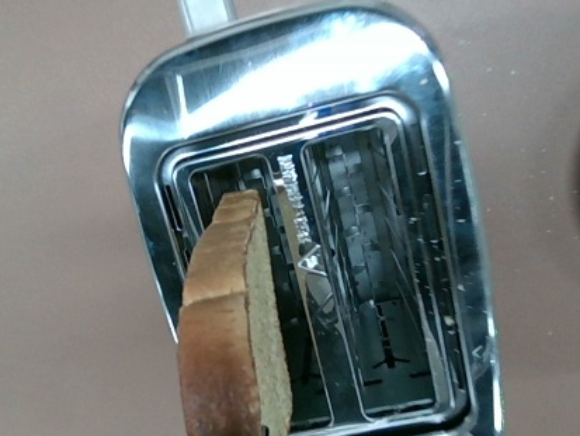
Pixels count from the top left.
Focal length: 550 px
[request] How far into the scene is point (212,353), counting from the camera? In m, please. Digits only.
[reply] 0.132
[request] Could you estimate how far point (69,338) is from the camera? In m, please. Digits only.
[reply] 0.464
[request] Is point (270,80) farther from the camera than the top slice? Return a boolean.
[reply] True
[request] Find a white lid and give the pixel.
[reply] Not in the image.
